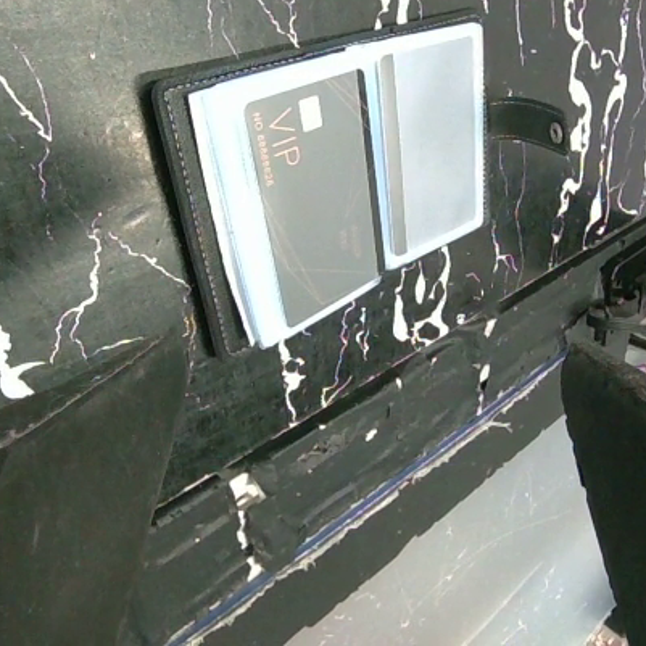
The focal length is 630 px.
remaining stroke from fingertips to the card holder at (197,179)	68 mm.
depth of the pale card at (430,131)	266 mm.
jaw tips to the black VIP card at (310,202) forward along the tool axis	82 mm.
the black VIP card at (310,202) offset from gripper (L/R)	23 mm to the left.
fingertip-to-card holder at (197,179) lateral offset	56 mm to the left.
